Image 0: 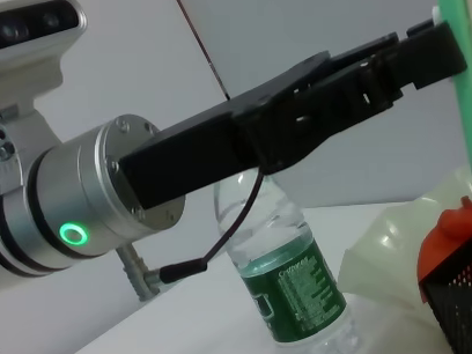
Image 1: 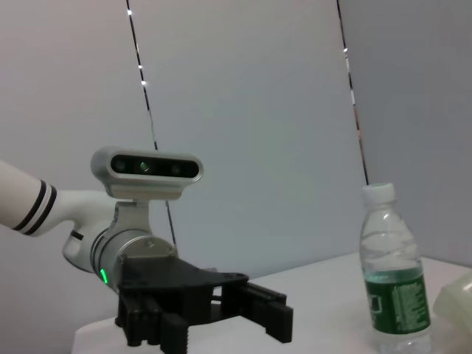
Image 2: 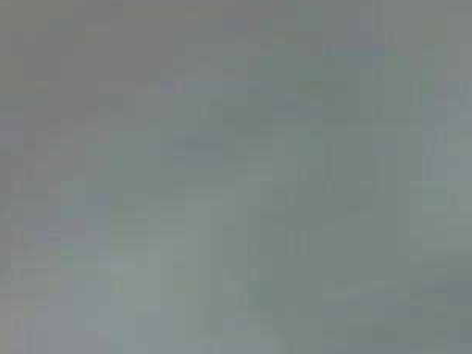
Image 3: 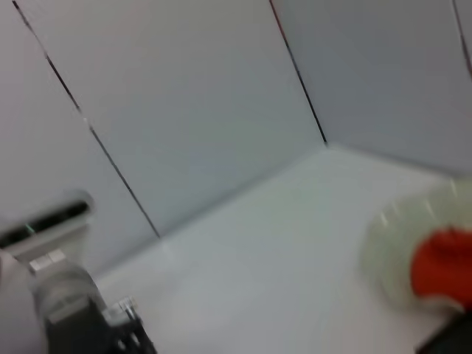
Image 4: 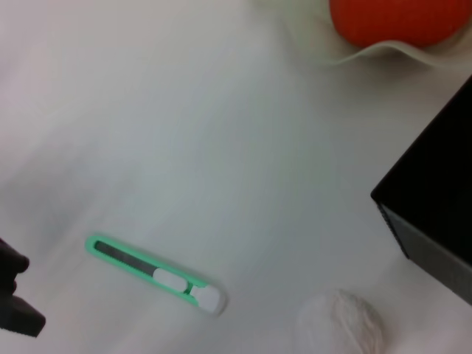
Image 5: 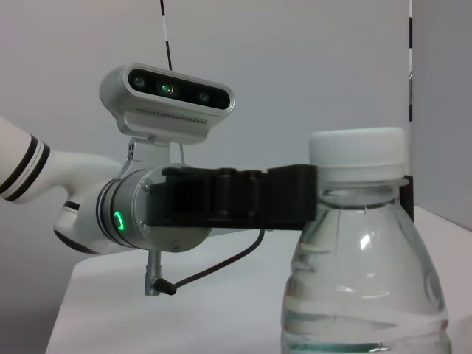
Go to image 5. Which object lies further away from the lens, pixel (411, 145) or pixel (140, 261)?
I think pixel (411, 145).

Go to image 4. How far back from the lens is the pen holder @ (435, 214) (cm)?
About 24.5 centimetres from the camera.

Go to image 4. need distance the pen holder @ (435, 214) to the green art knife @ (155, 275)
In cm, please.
~17.9 centimetres

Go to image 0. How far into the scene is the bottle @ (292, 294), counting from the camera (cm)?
Estimated at 48.6 centimetres.

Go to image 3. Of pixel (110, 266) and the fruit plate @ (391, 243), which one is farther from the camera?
It would be pixel (110, 266).

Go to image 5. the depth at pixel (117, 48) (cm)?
Around 68.3 centimetres.

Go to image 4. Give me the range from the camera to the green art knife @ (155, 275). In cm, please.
30.2 centimetres or so.

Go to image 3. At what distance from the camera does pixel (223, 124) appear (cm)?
Depth: 88.6 centimetres.

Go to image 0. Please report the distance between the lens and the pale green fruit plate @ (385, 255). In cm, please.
Depth: 53.9 centimetres.

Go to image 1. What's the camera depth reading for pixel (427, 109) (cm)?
It's 72.8 centimetres away.

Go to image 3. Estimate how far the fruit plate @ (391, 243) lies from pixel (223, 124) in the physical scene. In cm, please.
approx 44.4 centimetres

